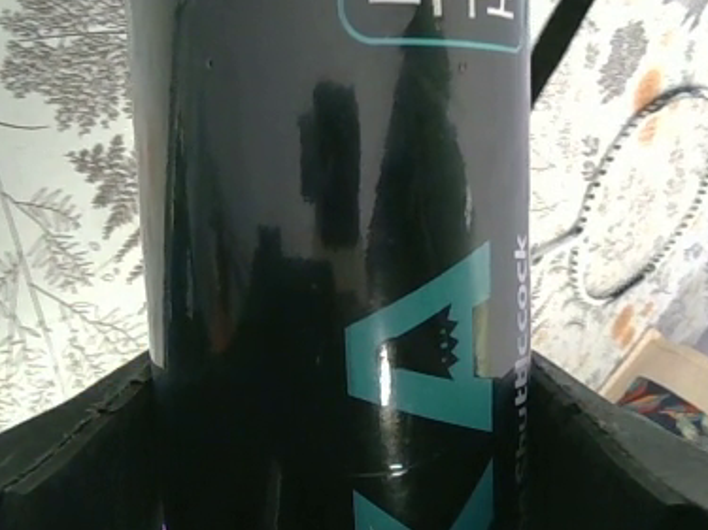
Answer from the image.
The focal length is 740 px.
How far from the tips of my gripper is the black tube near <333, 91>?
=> 2.7 in.
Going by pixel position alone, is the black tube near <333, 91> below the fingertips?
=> No.
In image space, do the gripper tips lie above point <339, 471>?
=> Yes.
